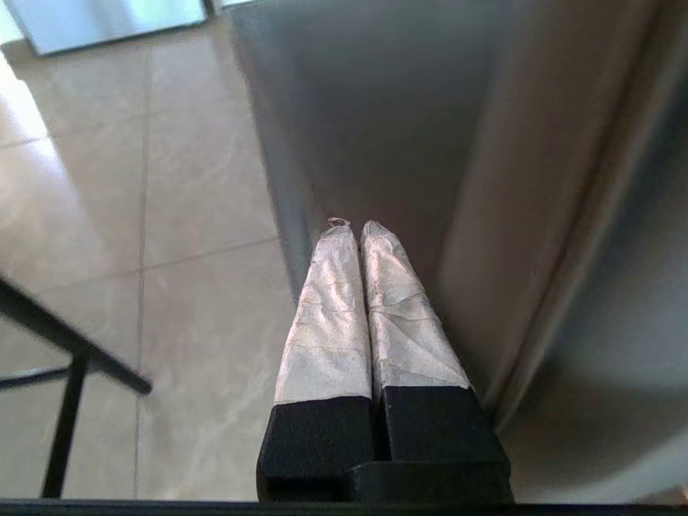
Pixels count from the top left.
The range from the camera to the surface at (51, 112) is 143 cm.
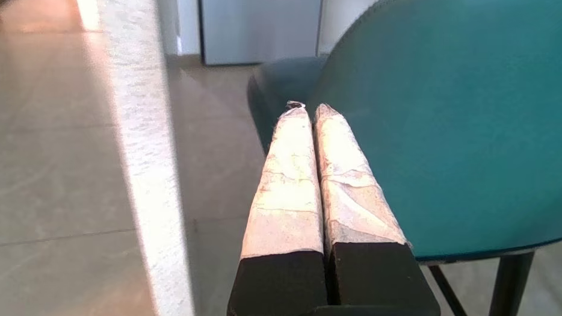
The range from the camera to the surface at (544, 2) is 21 cm.
